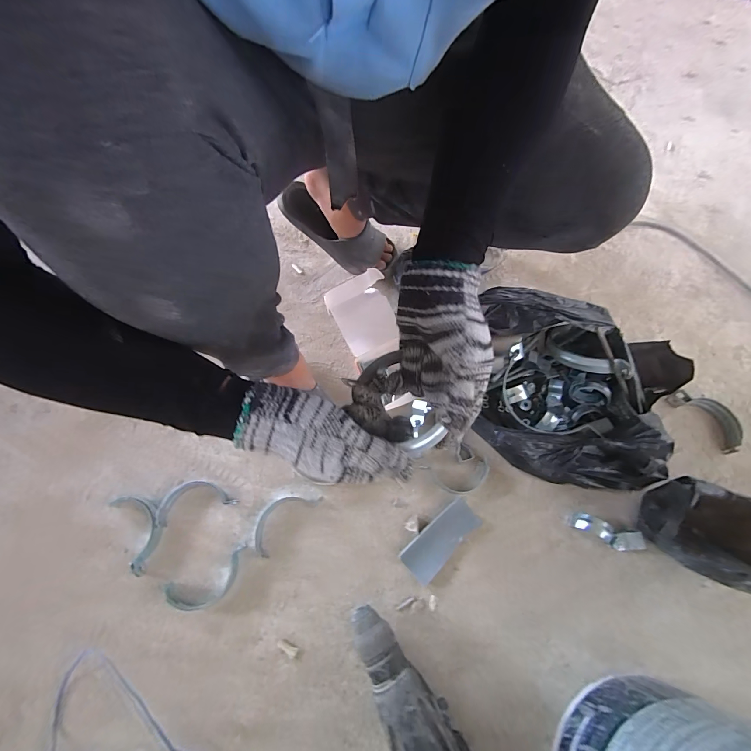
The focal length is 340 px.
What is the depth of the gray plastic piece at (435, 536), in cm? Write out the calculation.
Opposite edges: (471, 508), (410, 572)
Actual size ≈ 13.4 cm
Size in pixels = sqrt((471 - 410)^2 + (572 - 508)^2) = 88 px
Distance from the camera = focal length * actual size / size in pixels = 340 * 13.4 / 88 = 51.8 cm
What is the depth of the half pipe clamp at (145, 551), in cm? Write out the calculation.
Opposite edges: (118, 497), (142, 574)
Actual size ≈ 12.0 cm
Size in pixels = sqrt((142 - 118)^2 + (574 - 497)^2) = 81 px
Distance from the camera = focal length * actual size / size in pixels = 340 * 12.0 / 81 = 50.4 cm
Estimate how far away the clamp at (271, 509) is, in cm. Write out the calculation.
Opposite edges: (318, 494), (259, 556)
Actual size ≈ 13.0 cm
Size in pixels = sqrt((318 - 259)^2 + (556 - 494)^2) = 86 px
Distance from the camera = focal length * actual size / size in pixels = 340 * 13.0 / 86 = 51.4 cm
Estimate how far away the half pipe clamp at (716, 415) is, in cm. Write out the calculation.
Opposite edges: (678, 390), (741, 446)
Actual size ≈ 14.8 cm
Size in pixels = sqrt((741 - 678)^2 + (446 - 390)^2) = 84 px
Distance from the camera = focal length * actual size / size in pixels = 340 * 14.8 / 84 = 59.9 cm
